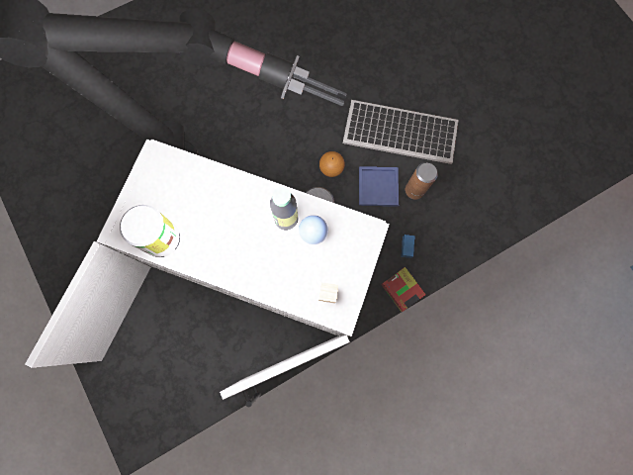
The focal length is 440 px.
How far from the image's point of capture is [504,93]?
124.5cm

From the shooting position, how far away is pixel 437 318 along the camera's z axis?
1.867 metres

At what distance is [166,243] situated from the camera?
2.582ft

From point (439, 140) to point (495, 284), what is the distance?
0.960 m

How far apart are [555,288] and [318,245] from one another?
1488 millimetres

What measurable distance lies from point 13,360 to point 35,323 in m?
0.166

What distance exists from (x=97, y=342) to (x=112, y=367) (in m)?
0.095

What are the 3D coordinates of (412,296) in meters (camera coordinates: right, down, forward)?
(0.238, 0.145, 1.082)

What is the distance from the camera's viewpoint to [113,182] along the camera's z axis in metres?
1.169

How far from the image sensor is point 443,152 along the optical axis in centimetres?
118.2

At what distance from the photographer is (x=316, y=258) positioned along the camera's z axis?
845 millimetres

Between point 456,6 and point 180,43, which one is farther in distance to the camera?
point 456,6

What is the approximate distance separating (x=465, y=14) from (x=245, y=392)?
47.75 inches

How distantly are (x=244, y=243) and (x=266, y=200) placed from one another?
97 millimetres

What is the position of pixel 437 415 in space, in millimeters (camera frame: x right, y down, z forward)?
(492, 720, 1778)

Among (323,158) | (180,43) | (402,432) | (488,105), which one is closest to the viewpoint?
(180,43)

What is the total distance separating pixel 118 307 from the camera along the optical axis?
1030 millimetres

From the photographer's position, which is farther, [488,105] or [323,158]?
[488,105]

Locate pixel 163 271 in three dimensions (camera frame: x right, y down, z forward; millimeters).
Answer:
(-389, 87, 1116)

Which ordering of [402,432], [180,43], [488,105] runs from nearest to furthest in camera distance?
[180,43] < [488,105] < [402,432]

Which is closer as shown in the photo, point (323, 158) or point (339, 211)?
point (339, 211)

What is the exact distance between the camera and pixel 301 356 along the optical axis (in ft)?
2.634

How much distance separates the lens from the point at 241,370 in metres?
1.064
